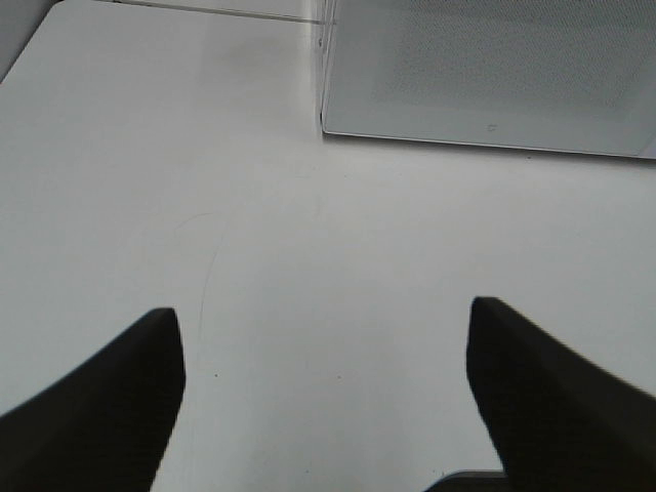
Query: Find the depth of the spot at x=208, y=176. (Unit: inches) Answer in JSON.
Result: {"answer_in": 19.3}
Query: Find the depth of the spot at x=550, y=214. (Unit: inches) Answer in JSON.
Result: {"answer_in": 19.2}
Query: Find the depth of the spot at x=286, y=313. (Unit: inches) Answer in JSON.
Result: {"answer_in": 15.8}
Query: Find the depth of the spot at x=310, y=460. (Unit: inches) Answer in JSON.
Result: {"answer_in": 13.1}
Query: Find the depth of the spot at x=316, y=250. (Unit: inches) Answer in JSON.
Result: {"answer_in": 17.4}
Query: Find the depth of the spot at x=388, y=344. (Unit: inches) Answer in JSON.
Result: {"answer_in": 15.3}
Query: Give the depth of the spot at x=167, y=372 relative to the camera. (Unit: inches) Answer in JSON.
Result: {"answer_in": 4.3}
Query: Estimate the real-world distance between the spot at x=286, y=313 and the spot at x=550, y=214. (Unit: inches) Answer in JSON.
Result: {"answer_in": 10.8}
